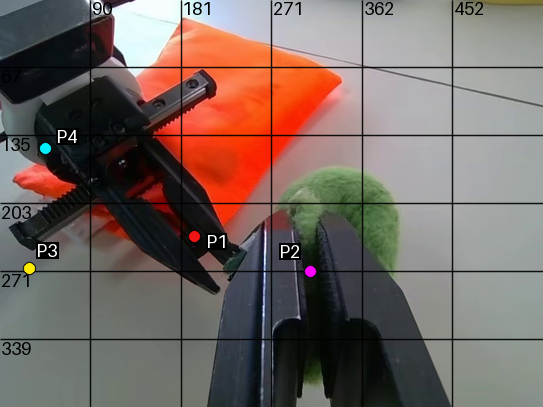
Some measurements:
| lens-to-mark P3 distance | 0.21 metres |
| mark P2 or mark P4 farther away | mark P4 |
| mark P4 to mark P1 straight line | 0.07 metres |
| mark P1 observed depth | 0.15 metres |
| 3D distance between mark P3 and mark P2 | 0.21 metres |
